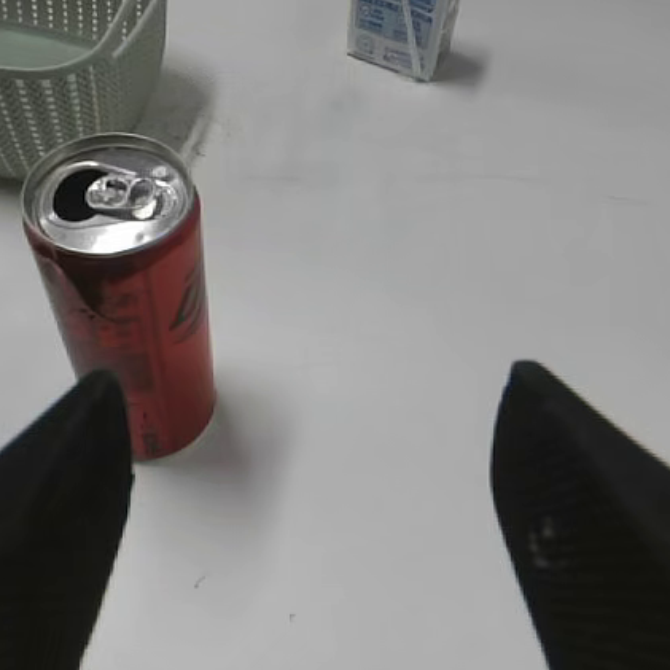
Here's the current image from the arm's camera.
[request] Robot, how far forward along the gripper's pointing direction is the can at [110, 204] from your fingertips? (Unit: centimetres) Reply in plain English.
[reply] The axial distance from the jaws to the can at [110, 204] is 13.2 cm.
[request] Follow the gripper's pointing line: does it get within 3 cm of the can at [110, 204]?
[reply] nope
